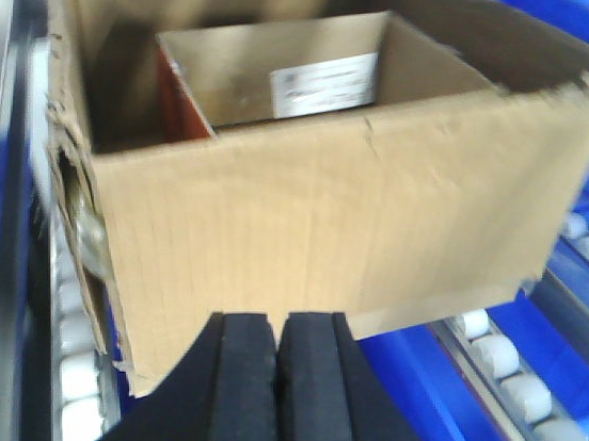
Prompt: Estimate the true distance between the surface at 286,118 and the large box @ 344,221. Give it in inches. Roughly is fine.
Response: 9 inches

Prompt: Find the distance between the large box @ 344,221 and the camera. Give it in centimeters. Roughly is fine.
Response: 30 centimeters

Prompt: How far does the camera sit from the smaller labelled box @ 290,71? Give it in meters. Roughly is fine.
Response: 0.46 meters

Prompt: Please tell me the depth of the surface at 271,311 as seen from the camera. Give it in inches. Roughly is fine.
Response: 12 inches

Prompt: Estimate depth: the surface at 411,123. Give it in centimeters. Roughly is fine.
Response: 26 centimeters

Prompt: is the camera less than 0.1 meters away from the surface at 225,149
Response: no

